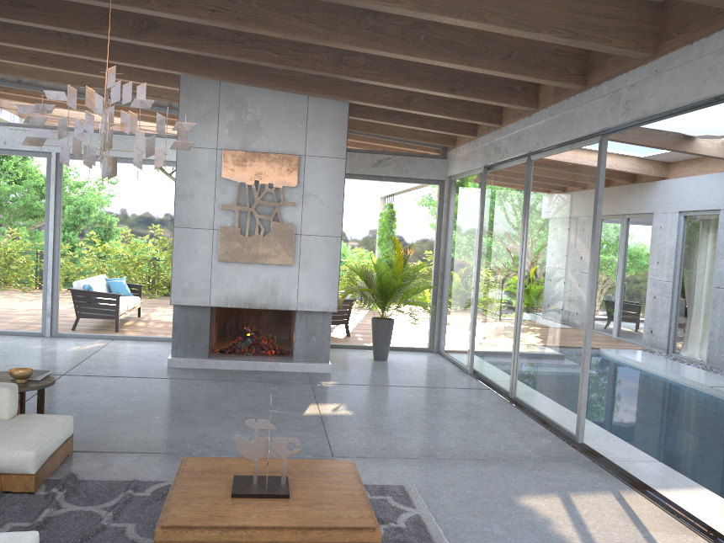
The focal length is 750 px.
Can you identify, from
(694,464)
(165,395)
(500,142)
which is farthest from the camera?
(500,142)

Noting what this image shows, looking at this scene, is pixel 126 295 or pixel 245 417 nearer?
pixel 245 417

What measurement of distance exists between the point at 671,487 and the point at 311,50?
5.04 meters

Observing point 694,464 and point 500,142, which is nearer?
point 694,464

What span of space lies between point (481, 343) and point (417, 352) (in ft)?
6.61

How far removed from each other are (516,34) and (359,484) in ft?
10.8

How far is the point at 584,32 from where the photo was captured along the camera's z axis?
17.3 ft

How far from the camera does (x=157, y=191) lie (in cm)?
1106

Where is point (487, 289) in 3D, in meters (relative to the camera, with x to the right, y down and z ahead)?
(1.61, 0.23, 9.62)

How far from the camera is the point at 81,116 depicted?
10878mm

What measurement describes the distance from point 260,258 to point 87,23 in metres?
3.28

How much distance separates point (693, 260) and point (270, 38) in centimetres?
845

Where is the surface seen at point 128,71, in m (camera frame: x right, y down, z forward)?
(-2.90, -2.48, 9.32)

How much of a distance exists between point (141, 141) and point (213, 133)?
5564 millimetres

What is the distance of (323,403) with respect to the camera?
300 inches

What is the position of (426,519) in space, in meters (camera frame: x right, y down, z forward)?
(0.40, 1.53, 4.56)

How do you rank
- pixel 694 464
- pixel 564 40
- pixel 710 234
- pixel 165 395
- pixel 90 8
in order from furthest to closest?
1. pixel 710 234
2. pixel 165 395
3. pixel 90 8
4. pixel 694 464
5. pixel 564 40

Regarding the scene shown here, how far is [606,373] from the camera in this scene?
11.0m

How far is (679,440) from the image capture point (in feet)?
23.7

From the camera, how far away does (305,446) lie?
6.03 metres

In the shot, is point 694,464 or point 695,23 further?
point 694,464

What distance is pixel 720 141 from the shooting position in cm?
1072

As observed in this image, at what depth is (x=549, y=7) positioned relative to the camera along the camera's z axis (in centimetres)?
524
